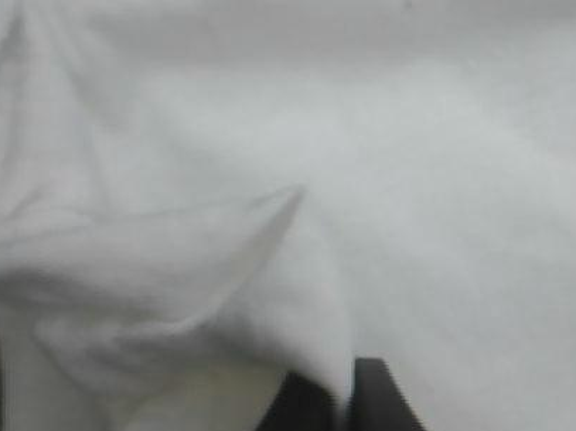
Which is the far one, the surface at [312, 14] or the surface at [265, 348]?
The surface at [312, 14], by depth.
What distance is the surface at [254, 45] from the camera at (cm)?
15.5cm, roughly.
Distance from camera to the surface at [171, 212]: does it exceed 29cm?
No
Let me know the depth of the surface at [34, 85]. [cm]
14.9cm from the camera.
What's the distance to the surface at [392, 132] from the camera position (cm)?
I'd say 16.3cm.
Distance of the surface at [384, 257] from the lens (cm)?
It's roughly 15.9cm from the lens.
